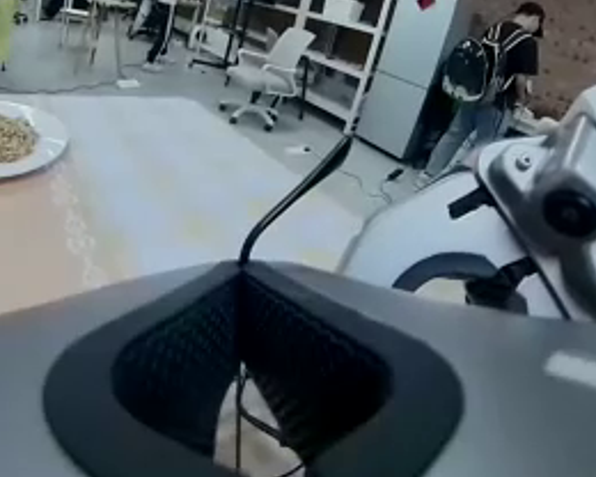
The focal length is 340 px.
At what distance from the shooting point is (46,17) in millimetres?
3513

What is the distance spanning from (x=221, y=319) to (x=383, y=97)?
10.242 feet

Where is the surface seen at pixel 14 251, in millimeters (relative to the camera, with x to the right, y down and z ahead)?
(-173, 23, 184)

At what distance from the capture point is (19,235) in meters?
0.194

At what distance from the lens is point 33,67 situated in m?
2.290

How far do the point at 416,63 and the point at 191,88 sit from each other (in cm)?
218.3

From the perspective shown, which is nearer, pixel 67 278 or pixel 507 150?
pixel 507 150

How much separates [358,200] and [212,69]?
2.710 metres

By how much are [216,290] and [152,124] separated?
34.9cm

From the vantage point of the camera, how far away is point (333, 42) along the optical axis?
11.054ft

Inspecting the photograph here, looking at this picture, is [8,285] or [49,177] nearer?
[8,285]

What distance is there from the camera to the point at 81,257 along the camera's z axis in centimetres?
20.6

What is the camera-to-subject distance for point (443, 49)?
98.07 inches

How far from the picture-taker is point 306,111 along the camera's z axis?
3.489 metres

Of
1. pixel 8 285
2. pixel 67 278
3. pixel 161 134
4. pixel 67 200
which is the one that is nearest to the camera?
pixel 8 285

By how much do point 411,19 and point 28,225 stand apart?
3163 millimetres

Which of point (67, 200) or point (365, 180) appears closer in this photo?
point (67, 200)

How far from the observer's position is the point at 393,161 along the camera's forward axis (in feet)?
9.765

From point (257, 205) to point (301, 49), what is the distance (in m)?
2.770

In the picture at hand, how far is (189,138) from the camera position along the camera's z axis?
0.389m

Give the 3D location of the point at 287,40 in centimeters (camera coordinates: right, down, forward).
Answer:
(-4.8, -170.3, 267.3)

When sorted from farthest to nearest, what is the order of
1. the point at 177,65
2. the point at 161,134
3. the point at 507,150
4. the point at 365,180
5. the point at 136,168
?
the point at 177,65, the point at 365,180, the point at 161,134, the point at 136,168, the point at 507,150

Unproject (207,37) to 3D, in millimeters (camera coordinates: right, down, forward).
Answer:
(-1151, -2538, 3808)
